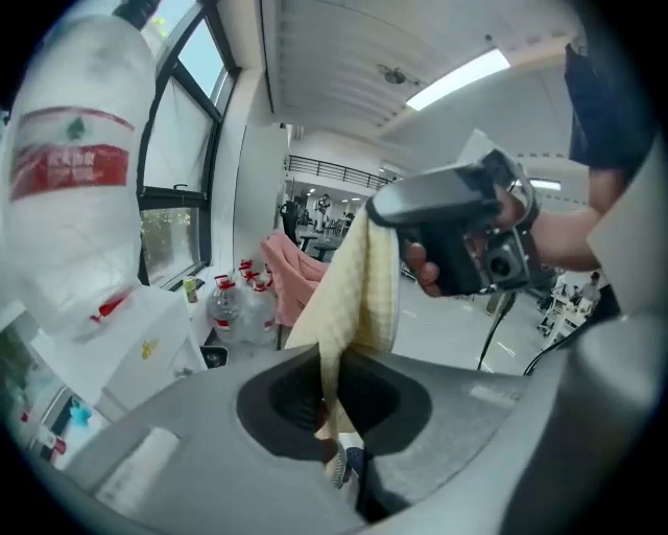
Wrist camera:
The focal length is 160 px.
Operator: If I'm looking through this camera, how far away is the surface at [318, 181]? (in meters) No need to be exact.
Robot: 6.16 m, roughly.
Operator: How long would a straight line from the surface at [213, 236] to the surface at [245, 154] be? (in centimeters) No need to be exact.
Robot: approx 85 cm
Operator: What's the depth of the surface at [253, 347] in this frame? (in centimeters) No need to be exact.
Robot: The depth is 105 cm.
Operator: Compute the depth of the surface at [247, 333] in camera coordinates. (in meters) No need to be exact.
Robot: Approximately 1.05 m.
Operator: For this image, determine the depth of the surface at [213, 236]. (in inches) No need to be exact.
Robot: It's about 53 in away.
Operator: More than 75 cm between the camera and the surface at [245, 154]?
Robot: yep
